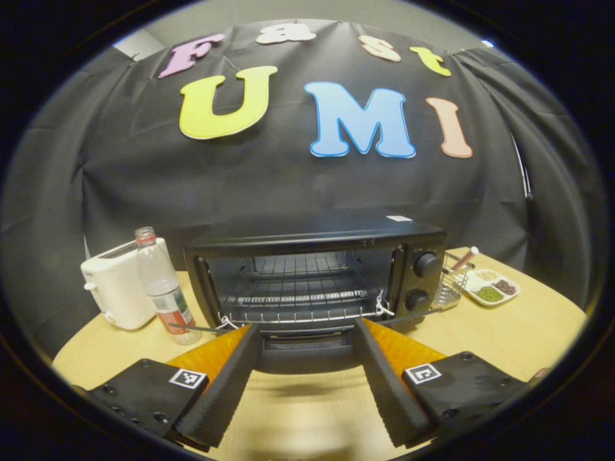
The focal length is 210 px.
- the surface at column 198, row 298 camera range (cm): 25.3
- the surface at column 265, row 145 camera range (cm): 53.1
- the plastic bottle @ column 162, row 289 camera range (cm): 23.8
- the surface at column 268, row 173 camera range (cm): 54.9
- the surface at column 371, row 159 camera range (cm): 56.6
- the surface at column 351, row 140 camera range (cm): 55.0
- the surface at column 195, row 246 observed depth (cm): 23.2
